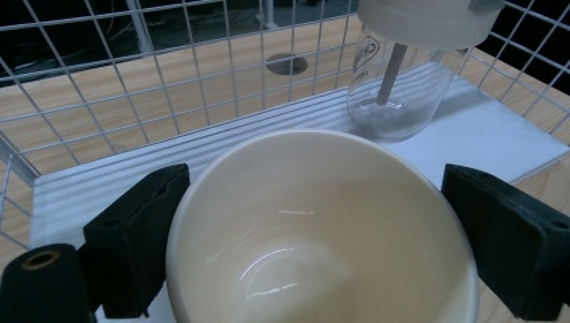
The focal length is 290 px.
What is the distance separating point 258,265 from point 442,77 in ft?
0.55

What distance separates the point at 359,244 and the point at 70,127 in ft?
0.89

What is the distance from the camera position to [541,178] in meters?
0.24

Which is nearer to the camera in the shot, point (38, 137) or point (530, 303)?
point (530, 303)

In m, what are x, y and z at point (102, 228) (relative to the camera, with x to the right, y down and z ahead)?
(-0.039, 0.014, 0.061)

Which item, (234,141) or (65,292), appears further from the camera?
(234,141)

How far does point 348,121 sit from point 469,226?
180 millimetres

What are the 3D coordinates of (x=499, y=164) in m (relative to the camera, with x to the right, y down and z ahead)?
(0.169, 0.002, 0.228)

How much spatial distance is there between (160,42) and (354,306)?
162.8cm

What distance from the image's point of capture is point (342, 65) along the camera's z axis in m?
0.33

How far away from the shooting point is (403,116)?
0.21 meters

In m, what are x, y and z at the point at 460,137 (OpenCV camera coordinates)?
(0.149, -0.020, 0.247)

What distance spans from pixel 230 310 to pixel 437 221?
7.4cm

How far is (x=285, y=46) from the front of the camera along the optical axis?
0.36 meters

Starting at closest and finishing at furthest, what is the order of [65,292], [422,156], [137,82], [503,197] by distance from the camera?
[65,292]
[503,197]
[422,156]
[137,82]

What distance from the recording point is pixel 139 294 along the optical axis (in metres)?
0.07

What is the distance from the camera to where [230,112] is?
27.3cm

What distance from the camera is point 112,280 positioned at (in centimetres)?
6.5

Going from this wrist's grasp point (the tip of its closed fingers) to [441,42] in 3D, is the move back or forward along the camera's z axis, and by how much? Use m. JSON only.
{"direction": "forward", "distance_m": 0.052}

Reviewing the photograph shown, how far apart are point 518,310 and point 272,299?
0.241 ft

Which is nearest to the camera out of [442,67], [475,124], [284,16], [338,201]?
[338,201]

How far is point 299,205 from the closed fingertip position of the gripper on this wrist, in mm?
13

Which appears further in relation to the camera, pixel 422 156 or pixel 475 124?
pixel 475 124

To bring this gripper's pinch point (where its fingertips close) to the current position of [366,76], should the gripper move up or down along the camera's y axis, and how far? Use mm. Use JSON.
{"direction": "up", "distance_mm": 69}

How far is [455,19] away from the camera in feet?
0.51

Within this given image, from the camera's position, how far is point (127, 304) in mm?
67

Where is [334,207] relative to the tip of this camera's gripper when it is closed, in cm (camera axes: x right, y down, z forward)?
(1.0, 1.1, 0.5)
